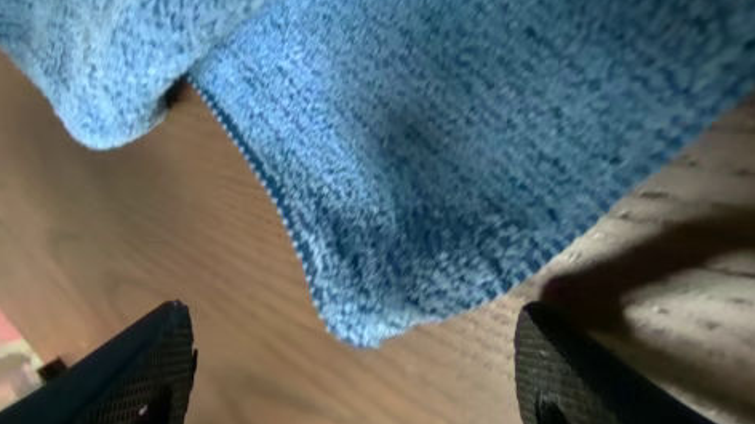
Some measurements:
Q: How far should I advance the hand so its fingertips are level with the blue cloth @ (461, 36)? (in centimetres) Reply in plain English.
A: About 1.4 cm.
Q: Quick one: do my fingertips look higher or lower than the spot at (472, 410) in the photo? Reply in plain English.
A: In the photo, the fingertips appear higher than the spot at (472, 410).
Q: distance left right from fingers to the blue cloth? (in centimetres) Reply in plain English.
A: 1.9 cm to the right, approximately.
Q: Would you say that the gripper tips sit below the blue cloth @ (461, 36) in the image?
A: Yes.
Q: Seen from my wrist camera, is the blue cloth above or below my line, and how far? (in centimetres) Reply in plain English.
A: That's 5.3 cm up, gripper frame.
